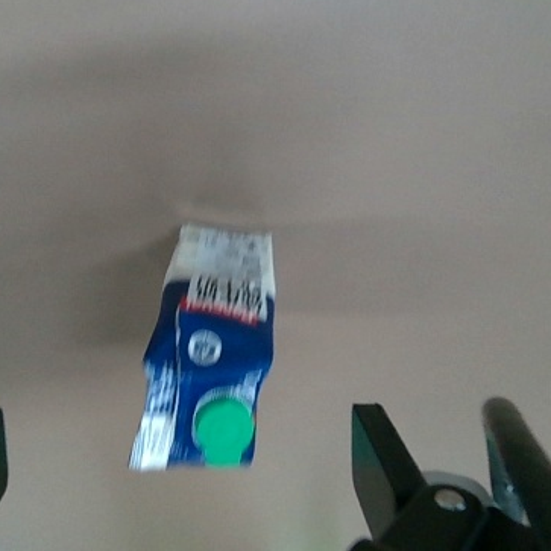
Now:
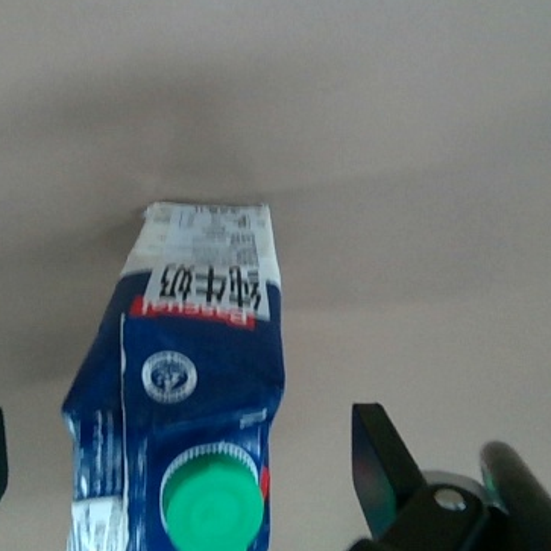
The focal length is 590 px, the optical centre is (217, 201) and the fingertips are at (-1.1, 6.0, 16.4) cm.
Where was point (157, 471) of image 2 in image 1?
[193, 404]
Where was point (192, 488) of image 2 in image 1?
[212, 415]
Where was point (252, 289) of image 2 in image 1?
[256, 298]
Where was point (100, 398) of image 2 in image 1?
[165, 354]
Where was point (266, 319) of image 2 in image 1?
[264, 321]
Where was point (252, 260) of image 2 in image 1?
[257, 277]
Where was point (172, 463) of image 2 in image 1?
[202, 400]
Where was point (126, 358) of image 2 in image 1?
[180, 333]
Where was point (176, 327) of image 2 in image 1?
[209, 318]
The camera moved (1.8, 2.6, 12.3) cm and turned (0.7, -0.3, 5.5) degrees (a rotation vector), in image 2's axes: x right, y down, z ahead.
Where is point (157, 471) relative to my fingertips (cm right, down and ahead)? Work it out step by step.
In image 1: (193, 404)
Lens distortion: small
Without the rotation = (193, 404) rotated by (-0.7, 0.3, -5.5) degrees = (216, 413)
Parallax in x = 216 − 157 = 59 px
Pixels from centre = 216 − 217 = -1 px
Depth = (focal length × move right − pixels from centre × move ahead) ÷ parallax = (590 × 1.8 − (-1) × 12.3) ÷ 59 = (1062 − (-12.3)) ÷ 59 = 1074.3 ÷ 59 = 18.2 cm
Right of the camera = (x − centre x) × depth ÷ focal length = (157 − 217) × 18.2 ÷ 590 = -1.9 cm
Down from the camera = (y − centre y) × depth ÷ focal length = (471 − 201) × 18.2 ÷ 590 = 8.3 cm
From the fingertips = (right, down, depth) − fingertips = (-1.9, 8.3, 18.2) − (-1.1, 6.0, 16.4) = (-0.8, 2.3, 1.8) cm
Between the fingers? no
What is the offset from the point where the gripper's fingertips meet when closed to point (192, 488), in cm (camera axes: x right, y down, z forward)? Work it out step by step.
In image 1: (212, 415)
Lens distortion: small
Without the rotation = (212, 415) rotated by (-0.7, 0.3, -5.5) degrees = (236, 423)
Parallax in y = 423 − 488 = -65 px
Pixels from centre = 423 − 201 = 222 px
Depth = (focal length × move down − pixels from centre × move ahead) ÷ parallax = (590 × 2.6 − 222 × 12.3) ÷ (-65) = (1534 − 2730.6) ÷ (-65) = -1196.6 ÷ (-65) = 18.4 cm
Right of the camera = (x − centre x) × depth ÷ focal length = (192 − 217) × 18.4 ÷ 590 = -0.8 cm
Down from the camera = (y − centre y) × depth ÷ focal length = (488 − 201) × 18.4 ÷ 590 = 9.0 cm
From the fingertips = (right, down, depth) − fingertips = (-0.8, 9.0, 18.4) − (-1.1, 6.0, 16.4) = (0.3, 3.0, 2.0) cm
Between the fingers? no
